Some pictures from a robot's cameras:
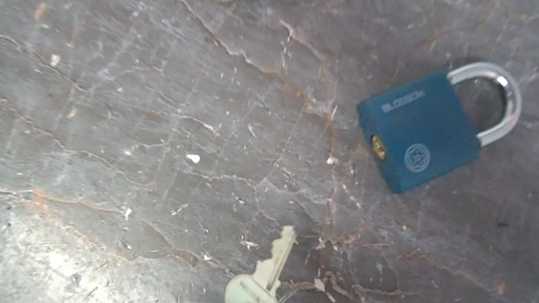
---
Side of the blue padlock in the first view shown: right.
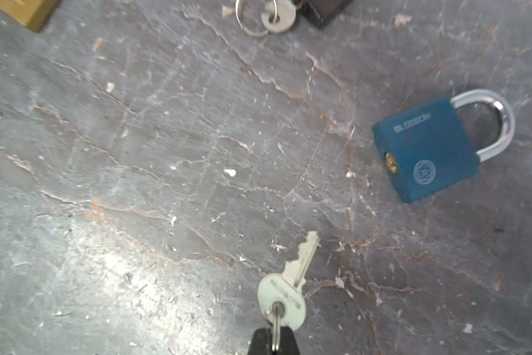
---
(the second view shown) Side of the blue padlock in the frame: right.
